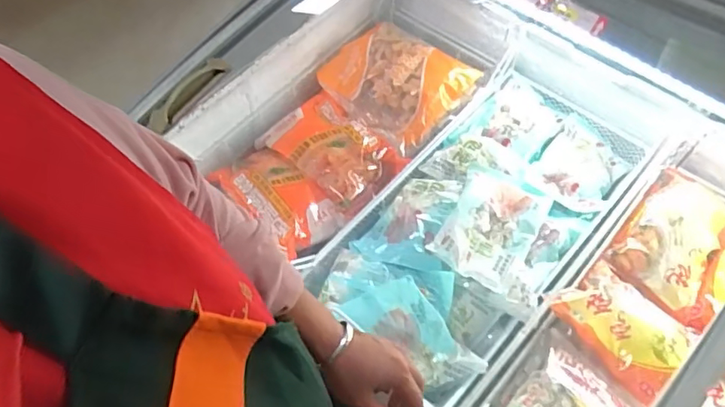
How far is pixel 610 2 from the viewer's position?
925mm

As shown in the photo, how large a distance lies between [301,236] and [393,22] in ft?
1.919

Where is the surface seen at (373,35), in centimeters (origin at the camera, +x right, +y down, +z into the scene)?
(2.3, -36.0, 117.2)

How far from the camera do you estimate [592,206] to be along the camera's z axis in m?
0.997

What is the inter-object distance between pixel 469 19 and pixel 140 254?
3.426ft

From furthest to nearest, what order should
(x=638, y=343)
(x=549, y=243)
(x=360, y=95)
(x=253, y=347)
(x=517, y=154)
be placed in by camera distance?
(x=360, y=95) > (x=517, y=154) > (x=549, y=243) > (x=638, y=343) > (x=253, y=347)

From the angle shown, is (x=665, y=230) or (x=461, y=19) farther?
(x=461, y=19)

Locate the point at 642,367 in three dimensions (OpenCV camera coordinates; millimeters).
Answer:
(423, 248, 827)

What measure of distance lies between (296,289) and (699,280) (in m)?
0.739

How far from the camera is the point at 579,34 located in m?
0.950

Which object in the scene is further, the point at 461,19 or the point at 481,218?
the point at 461,19

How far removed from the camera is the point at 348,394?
0.529 metres

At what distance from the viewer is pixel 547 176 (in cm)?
103.8

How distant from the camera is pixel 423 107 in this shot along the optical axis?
1.104 meters

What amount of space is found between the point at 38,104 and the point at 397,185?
814mm

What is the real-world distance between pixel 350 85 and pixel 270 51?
19.1 centimetres

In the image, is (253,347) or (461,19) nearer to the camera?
(253,347)

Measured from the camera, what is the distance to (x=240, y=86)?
1072 mm

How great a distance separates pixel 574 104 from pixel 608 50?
14.7 cm

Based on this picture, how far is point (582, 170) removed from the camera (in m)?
1.039

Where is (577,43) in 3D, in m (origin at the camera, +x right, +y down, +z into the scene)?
(0.380, -0.283, 0.966)

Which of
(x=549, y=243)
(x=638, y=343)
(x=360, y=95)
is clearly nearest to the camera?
(x=638, y=343)

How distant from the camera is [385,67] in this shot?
44.99 inches
